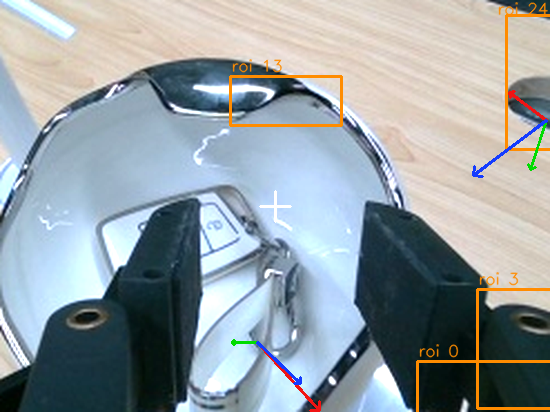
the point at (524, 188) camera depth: 11 inches.
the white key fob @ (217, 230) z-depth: 8 inches.
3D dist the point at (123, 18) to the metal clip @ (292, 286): 12 inches.
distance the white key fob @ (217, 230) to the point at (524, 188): 7 inches.
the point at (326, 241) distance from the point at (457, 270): 4 inches.
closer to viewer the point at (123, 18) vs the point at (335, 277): The point at (335, 277).
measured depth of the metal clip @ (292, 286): 7 inches.
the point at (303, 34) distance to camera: 14 inches.
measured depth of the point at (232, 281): 8 inches.
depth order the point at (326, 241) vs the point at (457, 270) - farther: The point at (326, 241).
